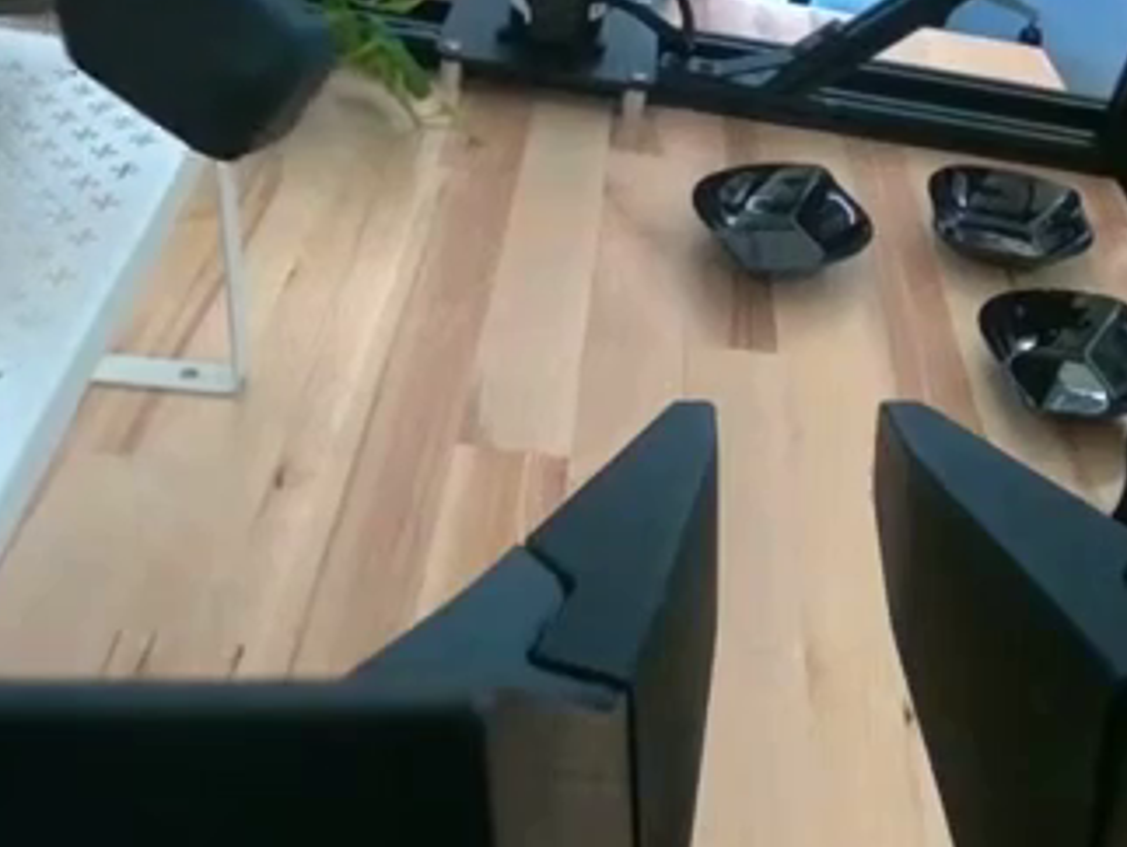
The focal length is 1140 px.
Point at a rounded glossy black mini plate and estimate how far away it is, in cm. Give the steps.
Position in the image: (1009, 215)
Endpoints: (931, 203), (1093, 235)
Span in pixels = √((1093 − 931)² + (235 − 203)²) = 165 px
Actual span ≈ 9.0 cm
Depth = focal length × actual span ÷ span in pixels = 1140 × 9.0 ÷ 165 = 62.2 cm
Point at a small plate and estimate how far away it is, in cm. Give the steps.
Position in the image: (782, 215)
Endpoints: (701, 220), (866, 220)
Span in pixels = 866 − 701 = 165 px
Actual span ≈ 8.0 cm
Depth = focal length × actual span ÷ span in pixels = 1140 × 8.0 ÷ 165 = 55.3 cm
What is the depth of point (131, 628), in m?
0.349
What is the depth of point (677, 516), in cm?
8.0
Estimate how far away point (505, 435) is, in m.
0.443
